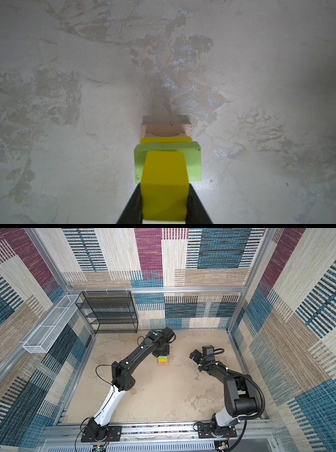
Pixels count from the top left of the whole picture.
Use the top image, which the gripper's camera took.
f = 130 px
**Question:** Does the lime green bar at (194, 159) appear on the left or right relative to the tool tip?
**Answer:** Right

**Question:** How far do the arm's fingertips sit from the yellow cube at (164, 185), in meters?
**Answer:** About 0.018 m

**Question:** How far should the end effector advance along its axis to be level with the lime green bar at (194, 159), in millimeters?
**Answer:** About 20 mm

